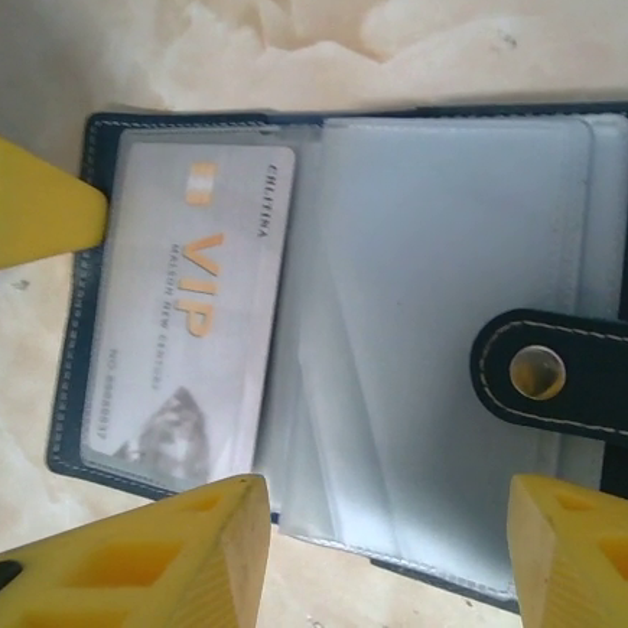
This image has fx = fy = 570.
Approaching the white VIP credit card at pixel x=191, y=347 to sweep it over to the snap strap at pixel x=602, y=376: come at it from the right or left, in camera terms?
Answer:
left
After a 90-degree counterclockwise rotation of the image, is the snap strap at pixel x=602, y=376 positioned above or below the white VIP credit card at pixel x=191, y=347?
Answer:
above
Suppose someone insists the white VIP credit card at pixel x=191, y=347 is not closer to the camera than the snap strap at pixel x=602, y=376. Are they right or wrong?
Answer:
right
